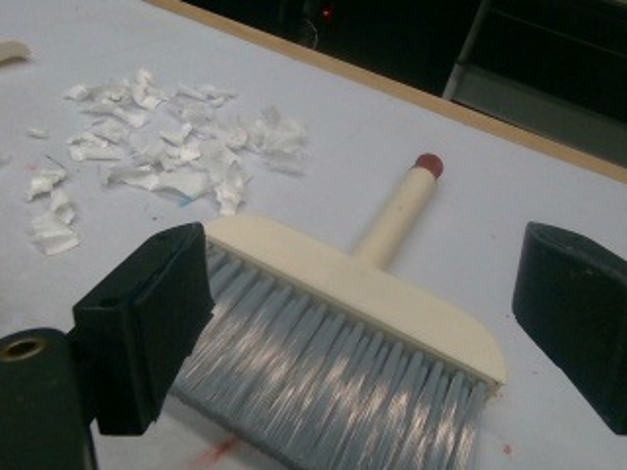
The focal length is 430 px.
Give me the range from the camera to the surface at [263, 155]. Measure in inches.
12.4 in
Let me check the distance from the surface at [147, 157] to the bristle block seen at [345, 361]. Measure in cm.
19.5 cm
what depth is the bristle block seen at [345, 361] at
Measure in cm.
18.3 cm
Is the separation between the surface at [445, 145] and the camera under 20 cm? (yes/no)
no
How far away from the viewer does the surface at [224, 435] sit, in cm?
16.3 cm
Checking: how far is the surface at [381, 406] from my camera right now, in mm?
171 mm
